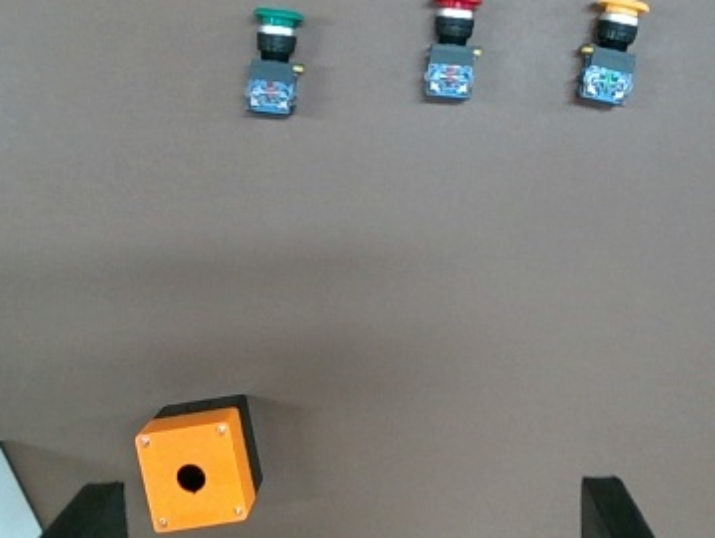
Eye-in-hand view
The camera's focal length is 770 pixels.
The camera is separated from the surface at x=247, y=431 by 63.8 cm.
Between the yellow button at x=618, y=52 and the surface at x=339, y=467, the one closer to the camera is the yellow button at x=618, y=52.
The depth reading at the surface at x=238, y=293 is 63.6 cm.
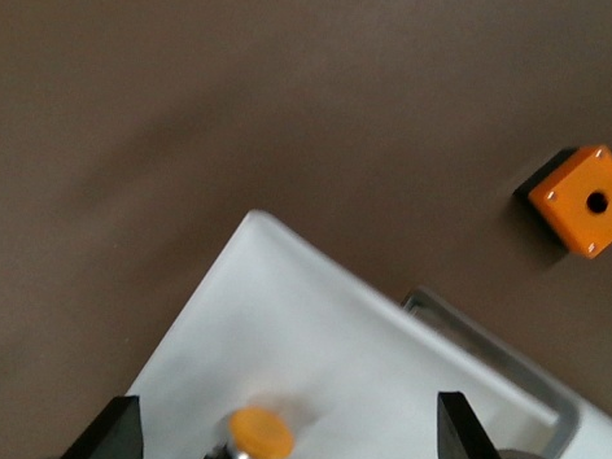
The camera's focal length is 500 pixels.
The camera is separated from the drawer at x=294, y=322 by 28.7 cm.
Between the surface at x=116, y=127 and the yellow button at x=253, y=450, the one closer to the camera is the yellow button at x=253, y=450.
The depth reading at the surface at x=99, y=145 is 48.5 cm.
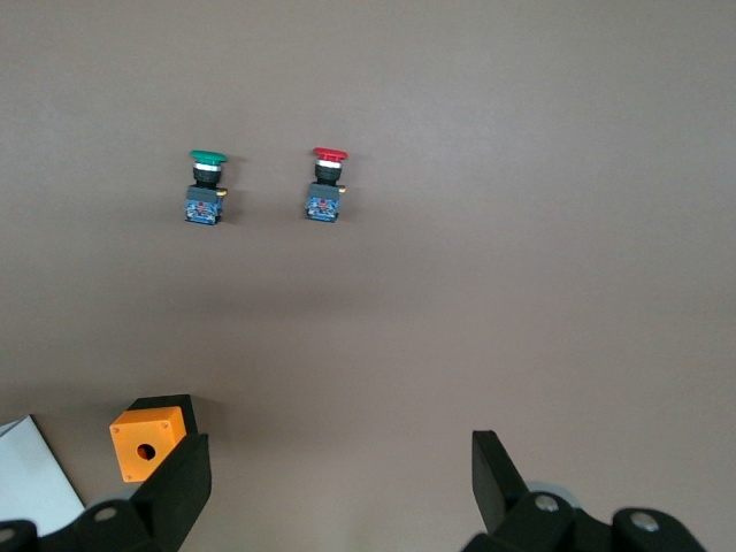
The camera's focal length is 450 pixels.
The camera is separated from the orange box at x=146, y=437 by 52.2 cm.
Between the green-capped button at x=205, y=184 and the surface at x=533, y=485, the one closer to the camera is the green-capped button at x=205, y=184.
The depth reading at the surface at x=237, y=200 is 51.8 cm.
